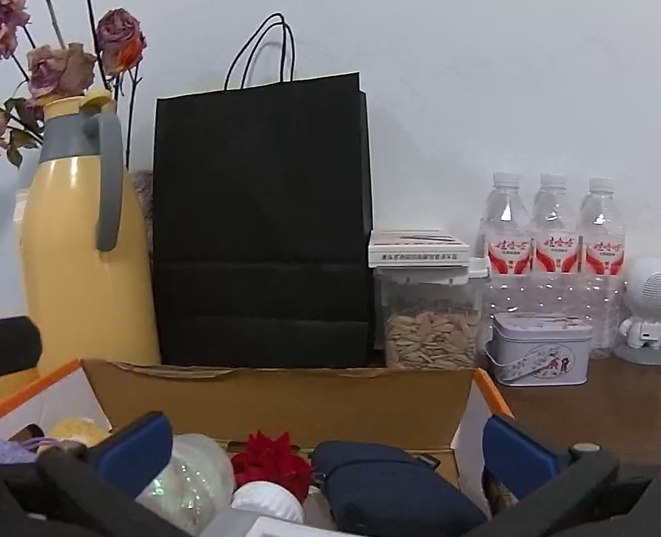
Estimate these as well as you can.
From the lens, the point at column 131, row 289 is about seventeen inches away.
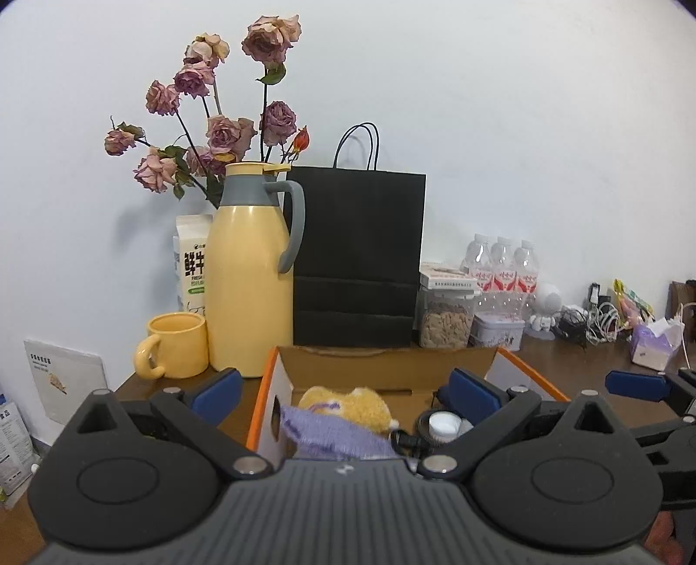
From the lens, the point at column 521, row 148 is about twenty-five inches away.
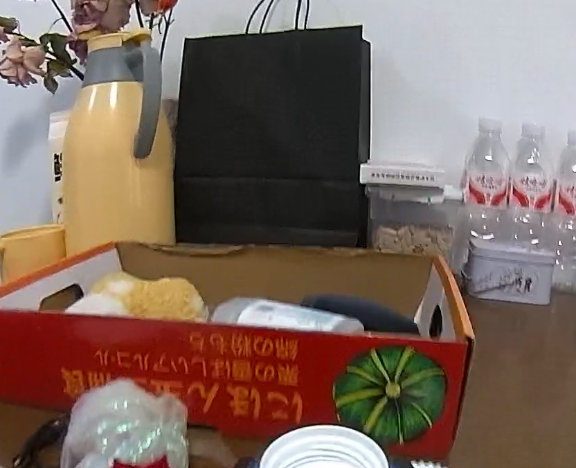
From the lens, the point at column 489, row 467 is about ten inches away.
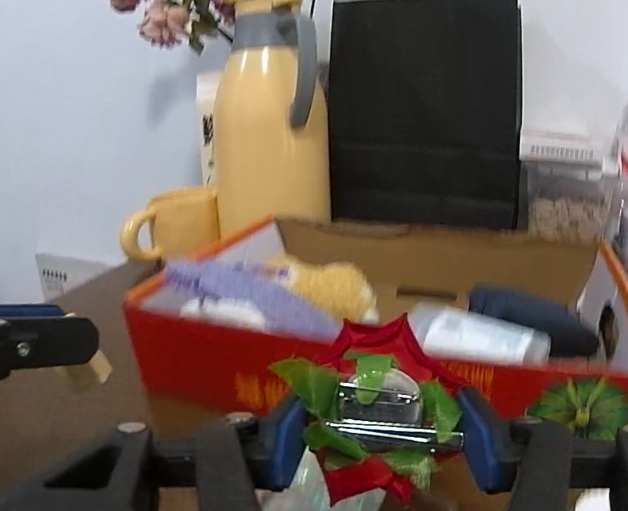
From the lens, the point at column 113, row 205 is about forty-two inches away.
